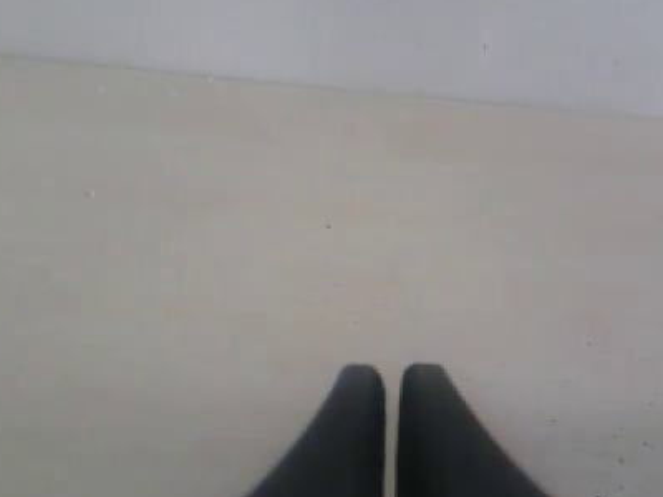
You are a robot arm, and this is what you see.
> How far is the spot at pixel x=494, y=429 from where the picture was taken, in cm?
37.3 cm.
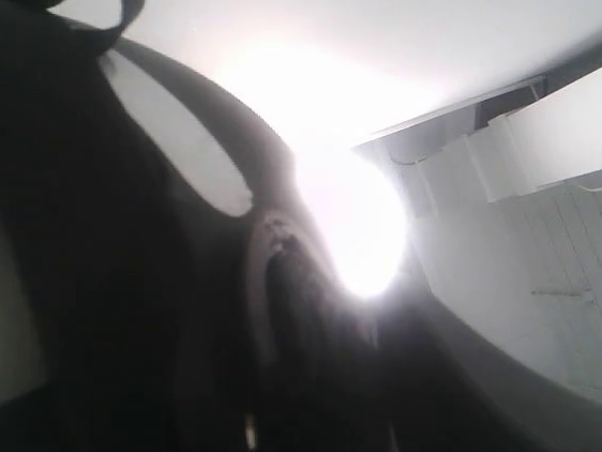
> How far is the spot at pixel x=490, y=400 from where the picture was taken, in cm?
7.0 cm.
